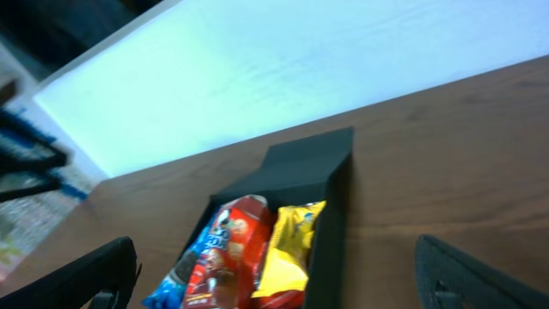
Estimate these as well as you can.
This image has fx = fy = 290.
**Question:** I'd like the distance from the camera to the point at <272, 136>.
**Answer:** The point at <272, 136> has a depth from the camera of 0.708 m.

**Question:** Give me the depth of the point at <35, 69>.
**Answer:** In camera coordinates, the point at <35, 69> has a depth of 0.959 m.

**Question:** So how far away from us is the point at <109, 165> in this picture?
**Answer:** In camera coordinates, the point at <109, 165> has a depth of 1.001 m.

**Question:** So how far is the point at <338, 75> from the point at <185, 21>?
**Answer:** A straight line from the point at <338, 75> to the point at <185, 21> would be 0.356 m long.

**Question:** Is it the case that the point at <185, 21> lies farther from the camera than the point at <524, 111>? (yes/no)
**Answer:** Yes

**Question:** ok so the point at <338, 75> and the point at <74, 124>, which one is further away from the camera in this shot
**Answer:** Of the point at <338, 75> and the point at <74, 124>, the more remote from the camera is the point at <74, 124>.

